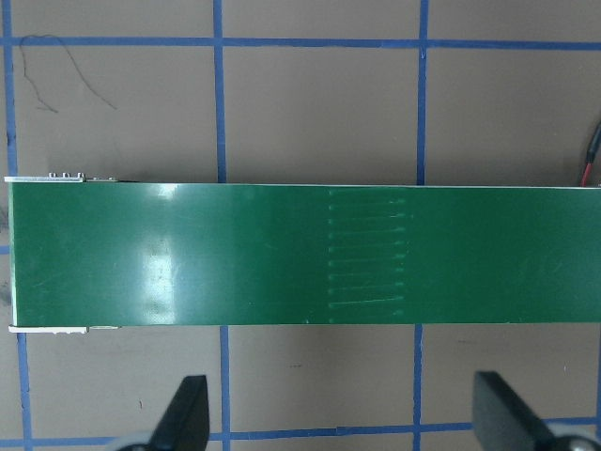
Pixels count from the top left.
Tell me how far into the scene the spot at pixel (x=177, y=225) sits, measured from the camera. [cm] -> 45.1
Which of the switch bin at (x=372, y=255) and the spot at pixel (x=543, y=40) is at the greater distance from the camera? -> switch bin not visible
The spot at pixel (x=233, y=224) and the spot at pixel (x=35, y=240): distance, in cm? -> 20.3
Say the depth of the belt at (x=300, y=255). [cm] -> 45.9
